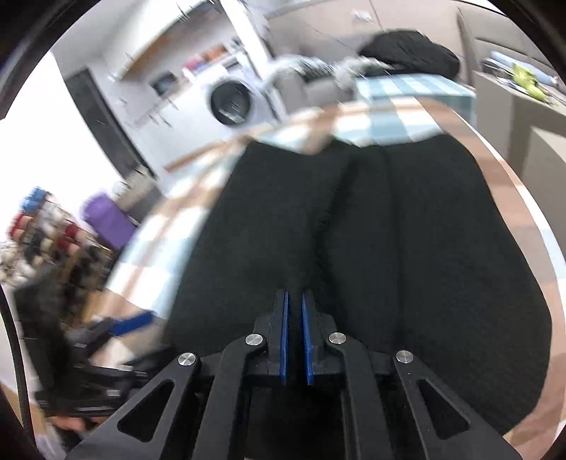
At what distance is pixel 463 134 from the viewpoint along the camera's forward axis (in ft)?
0.83

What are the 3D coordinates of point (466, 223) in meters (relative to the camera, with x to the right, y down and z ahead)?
(0.152, -0.018, 0.144)

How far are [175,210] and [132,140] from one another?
2.81 m

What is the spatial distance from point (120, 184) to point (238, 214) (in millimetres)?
1991

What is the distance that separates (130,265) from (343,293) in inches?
17.02

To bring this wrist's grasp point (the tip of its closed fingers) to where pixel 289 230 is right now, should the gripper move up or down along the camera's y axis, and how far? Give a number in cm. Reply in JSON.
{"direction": "up", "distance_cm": 4.9}

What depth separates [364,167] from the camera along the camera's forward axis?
0.23 metres

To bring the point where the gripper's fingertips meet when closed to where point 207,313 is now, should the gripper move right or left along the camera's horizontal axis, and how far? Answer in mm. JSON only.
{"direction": "left", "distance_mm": 74}

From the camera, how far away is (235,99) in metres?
1.66

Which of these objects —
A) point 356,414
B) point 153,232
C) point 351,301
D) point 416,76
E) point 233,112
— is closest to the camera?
point 356,414

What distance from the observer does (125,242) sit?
1288 mm

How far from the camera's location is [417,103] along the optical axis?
0.38 meters

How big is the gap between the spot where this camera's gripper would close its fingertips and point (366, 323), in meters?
0.05

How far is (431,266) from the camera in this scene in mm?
137

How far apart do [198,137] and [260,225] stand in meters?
2.45

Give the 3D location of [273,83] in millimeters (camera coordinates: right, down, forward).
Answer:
(-148, -1242, 1334)

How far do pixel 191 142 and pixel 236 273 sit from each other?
2.59m

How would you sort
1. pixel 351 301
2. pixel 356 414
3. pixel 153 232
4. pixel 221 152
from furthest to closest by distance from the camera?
pixel 221 152, pixel 153 232, pixel 351 301, pixel 356 414

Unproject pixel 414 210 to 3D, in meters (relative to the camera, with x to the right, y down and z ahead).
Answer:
(0.110, -0.031, 0.172)

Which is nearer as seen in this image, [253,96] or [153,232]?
[153,232]

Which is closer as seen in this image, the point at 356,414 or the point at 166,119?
the point at 356,414

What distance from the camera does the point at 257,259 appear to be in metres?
0.18

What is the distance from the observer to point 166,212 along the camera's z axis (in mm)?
446

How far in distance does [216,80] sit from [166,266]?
6.716ft

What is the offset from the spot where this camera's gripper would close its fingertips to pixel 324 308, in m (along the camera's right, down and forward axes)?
(0.022, 0.008, 0.016)

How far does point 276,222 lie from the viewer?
204 millimetres

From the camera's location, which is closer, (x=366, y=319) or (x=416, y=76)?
(x=366, y=319)
